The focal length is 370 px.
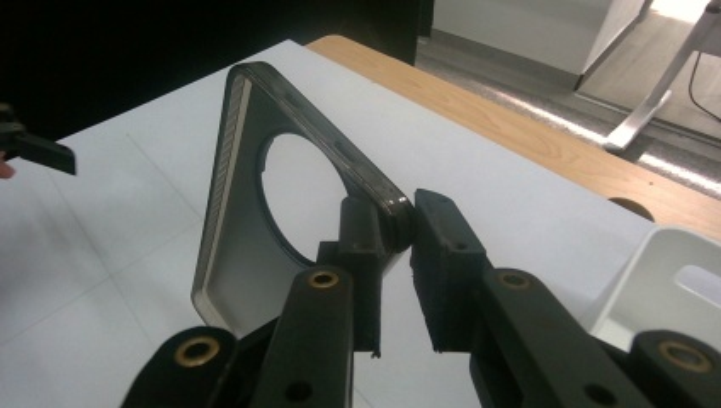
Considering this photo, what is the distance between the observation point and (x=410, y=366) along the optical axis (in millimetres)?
274

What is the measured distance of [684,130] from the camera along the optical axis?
142.7cm

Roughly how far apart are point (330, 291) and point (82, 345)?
33.0 centimetres

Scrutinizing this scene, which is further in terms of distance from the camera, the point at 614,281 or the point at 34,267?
the point at 34,267

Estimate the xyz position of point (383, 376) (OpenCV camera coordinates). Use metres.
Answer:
(0.017, 0.127, 0.270)

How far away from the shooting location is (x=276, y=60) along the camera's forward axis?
1.916ft

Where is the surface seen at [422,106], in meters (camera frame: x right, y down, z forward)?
(0.089, -0.138, 0.526)

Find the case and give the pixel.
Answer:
(235, 255)

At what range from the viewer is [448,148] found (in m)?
0.431

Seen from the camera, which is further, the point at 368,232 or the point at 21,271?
the point at 21,271

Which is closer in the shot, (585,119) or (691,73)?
(585,119)

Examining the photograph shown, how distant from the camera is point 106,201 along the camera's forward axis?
0.398 meters

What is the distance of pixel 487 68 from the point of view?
1763 millimetres

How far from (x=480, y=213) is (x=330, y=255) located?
309mm

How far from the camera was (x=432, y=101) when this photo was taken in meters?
0.533

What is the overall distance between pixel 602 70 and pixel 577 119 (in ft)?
1.464

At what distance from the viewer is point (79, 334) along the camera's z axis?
11.85 inches

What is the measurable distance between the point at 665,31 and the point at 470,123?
2216mm
